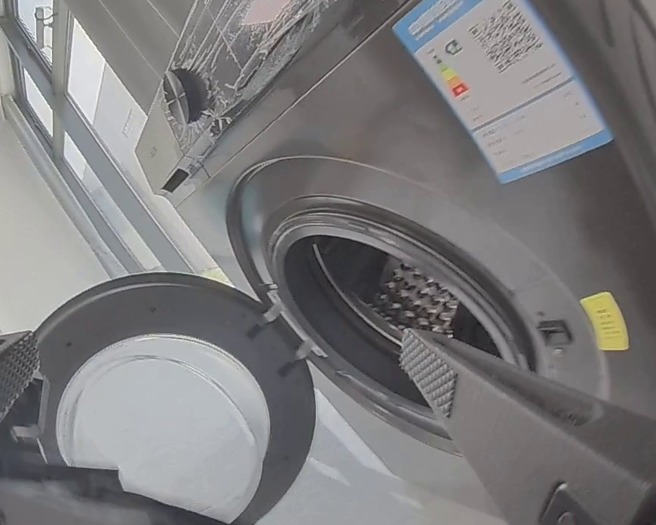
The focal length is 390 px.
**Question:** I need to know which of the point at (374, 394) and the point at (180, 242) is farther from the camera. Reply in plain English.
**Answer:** The point at (180, 242) sits farther back.

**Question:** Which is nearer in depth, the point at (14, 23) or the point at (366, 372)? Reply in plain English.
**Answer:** That's the point at (366, 372).

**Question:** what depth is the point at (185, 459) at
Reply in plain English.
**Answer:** Looks like 54.1 cm.

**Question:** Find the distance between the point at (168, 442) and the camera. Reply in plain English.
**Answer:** 53.1 cm or so.

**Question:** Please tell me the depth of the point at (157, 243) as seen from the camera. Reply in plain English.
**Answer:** Looks like 271.5 cm.

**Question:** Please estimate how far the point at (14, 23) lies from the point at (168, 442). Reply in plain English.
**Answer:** About 324.0 cm, straight-line.

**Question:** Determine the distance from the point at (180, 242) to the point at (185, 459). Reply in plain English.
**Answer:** Somewhere around 236.2 cm.

